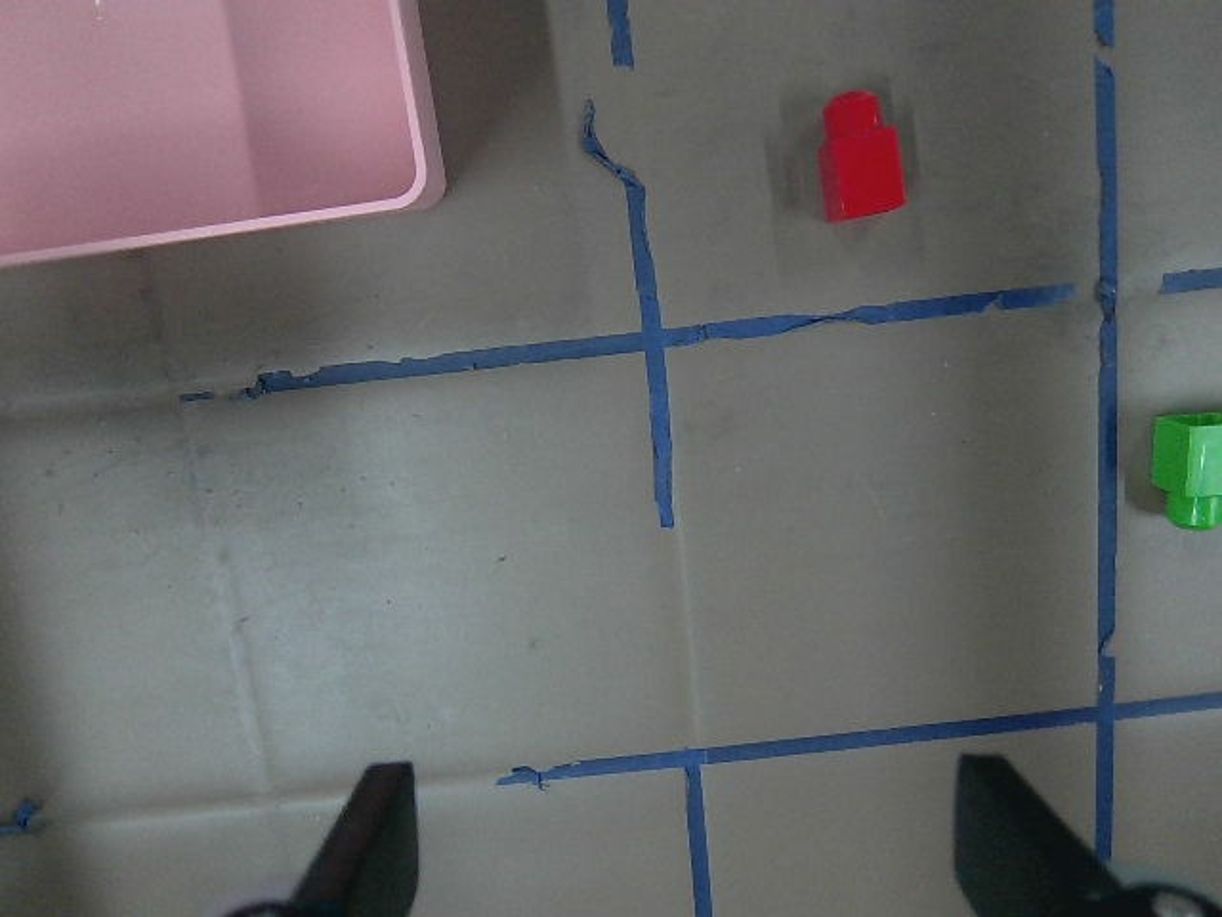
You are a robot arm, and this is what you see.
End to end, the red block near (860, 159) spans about 6.0 centimetres.
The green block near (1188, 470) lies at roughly 44.9 centimetres from the camera.
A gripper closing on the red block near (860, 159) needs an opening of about 3.7 centimetres.
